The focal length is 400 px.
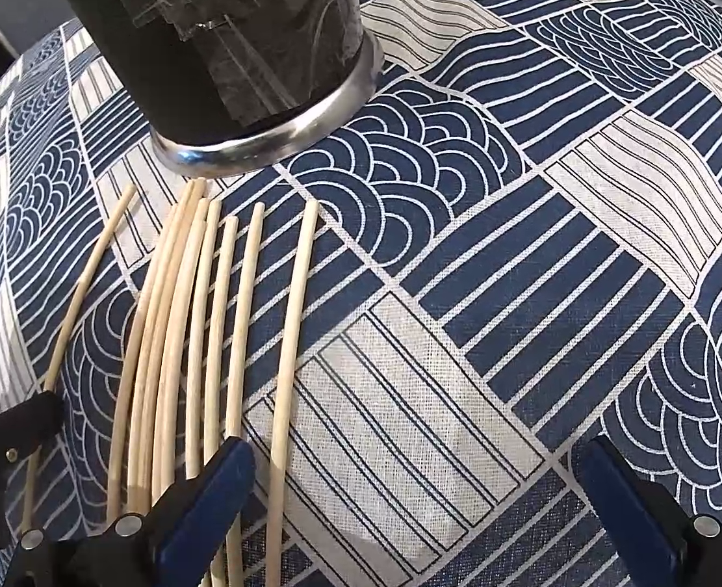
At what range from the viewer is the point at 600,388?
105mm

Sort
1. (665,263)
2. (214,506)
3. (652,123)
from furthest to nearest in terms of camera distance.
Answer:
1. (652,123)
2. (665,263)
3. (214,506)

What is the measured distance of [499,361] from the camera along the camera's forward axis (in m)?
0.113

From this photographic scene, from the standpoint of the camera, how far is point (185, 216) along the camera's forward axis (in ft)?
0.477

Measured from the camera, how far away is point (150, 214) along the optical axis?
0.502 feet

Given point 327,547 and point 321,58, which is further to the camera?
point 321,58

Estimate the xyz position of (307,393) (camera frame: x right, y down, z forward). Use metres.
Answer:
(-0.017, 0.030, 0.118)

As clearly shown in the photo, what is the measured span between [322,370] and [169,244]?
0.259 ft

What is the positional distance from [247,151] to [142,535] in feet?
0.441

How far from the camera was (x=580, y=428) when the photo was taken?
0.334 feet

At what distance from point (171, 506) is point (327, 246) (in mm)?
93

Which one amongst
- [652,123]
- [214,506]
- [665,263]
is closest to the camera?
[214,506]

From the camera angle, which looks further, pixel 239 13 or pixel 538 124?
pixel 538 124

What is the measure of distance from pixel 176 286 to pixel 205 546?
91 mm

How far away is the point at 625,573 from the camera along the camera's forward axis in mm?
82

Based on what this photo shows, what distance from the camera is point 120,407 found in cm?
12.3

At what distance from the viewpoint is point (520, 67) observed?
0.510ft

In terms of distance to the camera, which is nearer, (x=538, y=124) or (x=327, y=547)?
(x=327, y=547)

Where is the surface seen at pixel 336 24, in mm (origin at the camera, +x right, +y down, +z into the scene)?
(-12, -99, 122)

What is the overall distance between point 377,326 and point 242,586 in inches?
3.79

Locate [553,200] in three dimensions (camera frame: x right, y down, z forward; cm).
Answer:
(6.8, -3.5, 12.9)

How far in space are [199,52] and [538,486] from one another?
167 mm

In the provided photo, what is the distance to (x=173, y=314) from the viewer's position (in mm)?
130
